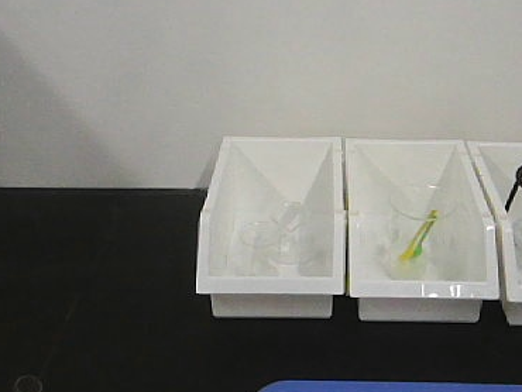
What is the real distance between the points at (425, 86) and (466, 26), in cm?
9.7
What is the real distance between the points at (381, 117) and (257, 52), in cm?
19.2
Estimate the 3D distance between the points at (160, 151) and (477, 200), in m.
0.451
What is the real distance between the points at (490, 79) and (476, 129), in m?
0.073
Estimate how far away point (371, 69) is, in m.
0.925
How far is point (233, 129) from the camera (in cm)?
96.5
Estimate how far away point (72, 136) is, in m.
0.971
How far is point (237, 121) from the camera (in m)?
0.961
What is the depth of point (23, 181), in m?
1.008
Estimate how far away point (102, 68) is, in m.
0.928
